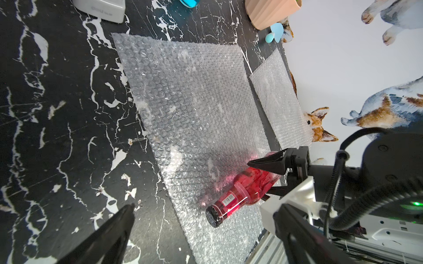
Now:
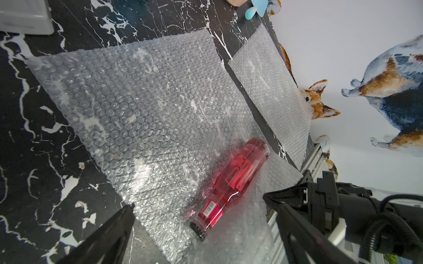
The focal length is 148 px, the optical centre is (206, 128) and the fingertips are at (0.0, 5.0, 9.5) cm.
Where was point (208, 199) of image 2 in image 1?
[227, 194]
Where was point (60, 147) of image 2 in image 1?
[115, 121]
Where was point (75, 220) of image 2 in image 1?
[119, 190]
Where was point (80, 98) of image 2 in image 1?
[137, 80]
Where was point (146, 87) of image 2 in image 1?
[186, 84]
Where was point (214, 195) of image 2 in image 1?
[231, 191]
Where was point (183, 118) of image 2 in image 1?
[211, 118]
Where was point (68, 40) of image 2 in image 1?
[132, 31]
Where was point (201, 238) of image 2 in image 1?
[217, 223]
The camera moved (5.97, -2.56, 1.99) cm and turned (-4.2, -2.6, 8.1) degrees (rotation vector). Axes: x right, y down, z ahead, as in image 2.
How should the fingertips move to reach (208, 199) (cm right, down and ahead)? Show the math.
In image 1: (227, 194)
Lens distortion: small
With the camera's turn undone = (227, 194) rotated by (4.2, 2.6, -8.1) degrees = (241, 178)
Shift in x = 241 − 208 = 33 px
Pixels from centre = 241 − 206 = 35 px
Depth = (focal length × move right − pixels from centre × move ahead) / shift = (148 × 5.97 − 35 × 1.99) / 33 = (883.56 − 69.65) / 33 = 813.91 / 33 = 24.7 cm
Right of the camera ≈ 0.3 cm
Down from the camera ≈ 11.1 cm
From the fingertips = (right, down, depth) − fingertips = (0.3, 11.1, 24.7) − (0.0, 5.0, 9.5) = (0.3, 6.1, 15.2) cm
Would the fingertips close on that exact spot? no
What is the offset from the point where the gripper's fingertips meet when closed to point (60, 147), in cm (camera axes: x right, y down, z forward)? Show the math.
In image 1: (115, 121)
Lens distortion: small
With the camera's turn undone = (115, 121) rotated by (4.2, 2.6, -8.1) degrees = (123, 123)
Shift in x = 123 − 60 = 63 px
Pixels from centre = 123 − 206 = -83 px
Depth = (focal length × move right − pixels from centre × move ahead) / shift = (148 × 5.97 − (-83) × 1.99) / 63 = (883.56 − (-165.17)) / 63 = 1048.73 / 63 = 16.6 cm
Right of the camera = (x − centre x) × depth / focal length = (60 − 206) × 16.6 / 148 = -16.4 cm
Down from the camera = (y − centre y) × depth / focal length = (147 − 128) × 16.6 / 148 = 2.1 cm
From the fingertips = (right, down, depth) − fingertips = (-16.4, 2.1, 16.6) − (0.0, 5.0, 9.5) = (-16.4, -2.9, 7.1) cm
Would the fingertips close on that exact spot? no
